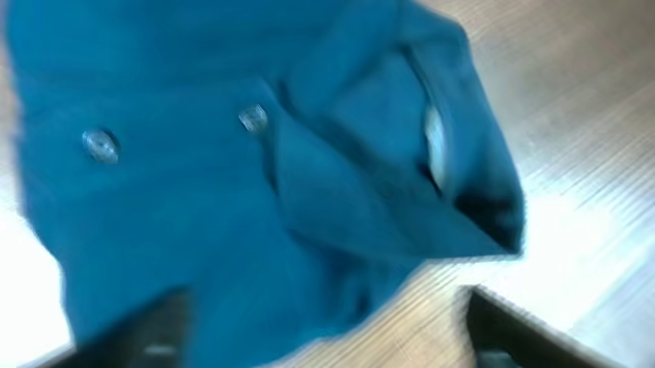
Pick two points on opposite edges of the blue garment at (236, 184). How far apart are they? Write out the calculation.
Actual span: about 34.6 cm
Edges: (23, 184), (518, 184)
Span in pixels = 518 - 23 = 495 px
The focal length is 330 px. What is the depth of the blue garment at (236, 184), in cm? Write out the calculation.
Depth = focal length * actual span / span in pixels = 330 * 34.6 / 495 = 23.1 cm
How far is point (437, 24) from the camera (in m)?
0.255
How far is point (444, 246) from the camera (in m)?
0.254
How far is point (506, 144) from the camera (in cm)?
26.7
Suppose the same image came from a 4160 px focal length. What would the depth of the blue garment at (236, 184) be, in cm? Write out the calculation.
Depth = focal length * actual span / span in pixels = 4160 * 34.6 / 495 = 290.8 cm
